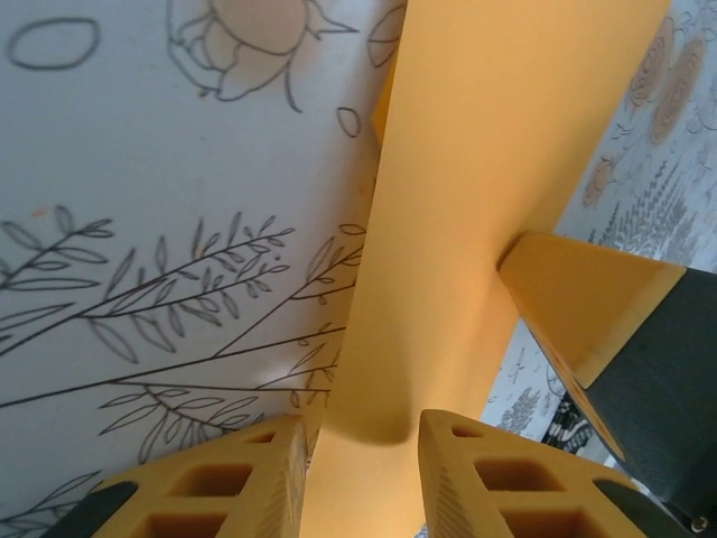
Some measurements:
### What's the z-distance of pixel column 390, row 415 from the camera?
4.7 inches.

### Estimate, in the real 3D scene, the distance from pixel column 175, row 369 to pixel column 508, row 103.
3.4 inches.

### I'd like the distance from the camera to pixel column 529, row 248.
4.8 inches.

### How far does the camera sit from pixel column 326, row 237?
3.1 inches.

### Quick one: depth of pixel column 508, row 103?
3.8 inches.

### How far is pixel column 175, row 369 from me, looking through this camera?
2.7 inches.

